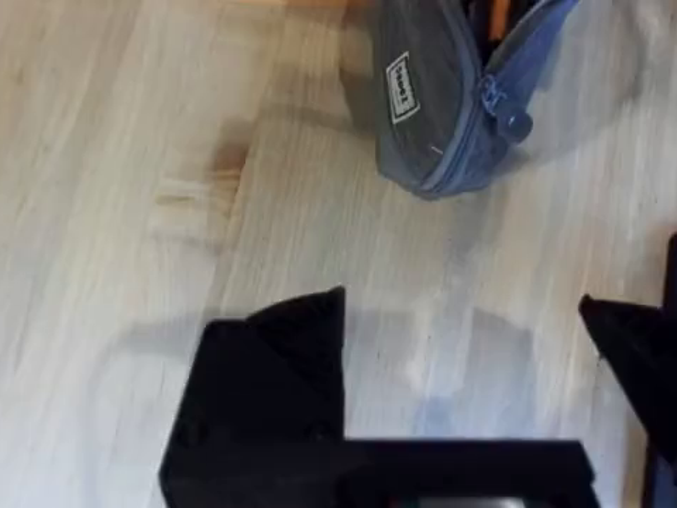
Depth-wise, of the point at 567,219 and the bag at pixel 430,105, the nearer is the bag at pixel 430,105.
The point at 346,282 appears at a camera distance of 0.320 m.
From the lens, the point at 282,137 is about 0.333 m away.
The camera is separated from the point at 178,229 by 0.317 m.
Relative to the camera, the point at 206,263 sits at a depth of 0.315 m.
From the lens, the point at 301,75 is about 0.341 m away.
